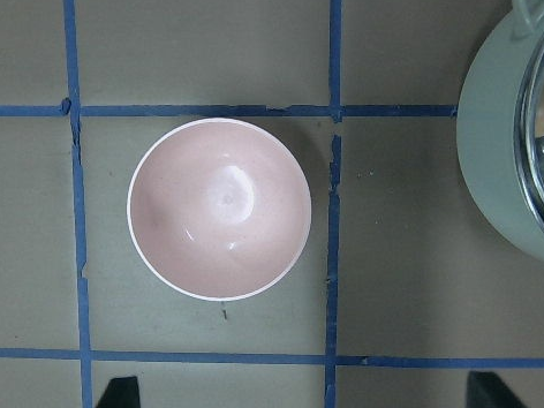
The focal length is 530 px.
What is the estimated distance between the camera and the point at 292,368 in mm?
517

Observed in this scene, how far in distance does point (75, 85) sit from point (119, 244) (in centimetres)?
15.2

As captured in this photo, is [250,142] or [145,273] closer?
[250,142]

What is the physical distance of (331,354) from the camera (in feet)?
1.685

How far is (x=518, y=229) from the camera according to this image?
0.399 m

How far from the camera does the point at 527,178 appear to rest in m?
0.356

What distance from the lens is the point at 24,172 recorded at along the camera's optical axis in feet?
1.614

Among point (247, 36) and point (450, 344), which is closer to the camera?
point (247, 36)

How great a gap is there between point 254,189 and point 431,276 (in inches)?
7.21

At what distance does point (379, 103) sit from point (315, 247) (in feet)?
0.470

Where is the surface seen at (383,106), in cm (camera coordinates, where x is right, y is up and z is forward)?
(9.9, 8.7, 47.5)

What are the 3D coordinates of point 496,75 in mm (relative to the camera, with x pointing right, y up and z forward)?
(162, 93, 388)

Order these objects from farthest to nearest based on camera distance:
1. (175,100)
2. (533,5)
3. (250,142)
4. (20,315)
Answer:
(20,315) > (175,100) > (250,142) > (533,5)

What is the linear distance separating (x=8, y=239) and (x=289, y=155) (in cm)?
28.7

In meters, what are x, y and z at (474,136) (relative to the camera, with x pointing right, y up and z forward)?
(0.159, 0.053, 0.421)

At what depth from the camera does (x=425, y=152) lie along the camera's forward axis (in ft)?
1.578

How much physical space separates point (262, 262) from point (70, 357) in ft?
0.725

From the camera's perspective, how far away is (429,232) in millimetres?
493

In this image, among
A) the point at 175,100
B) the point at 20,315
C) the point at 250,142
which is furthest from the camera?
the point at 20,315

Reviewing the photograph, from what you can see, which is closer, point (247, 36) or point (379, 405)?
point (247, 36)

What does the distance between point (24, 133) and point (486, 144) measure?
15.66 inches

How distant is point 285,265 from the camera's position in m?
0.432

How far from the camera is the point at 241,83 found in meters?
0.475
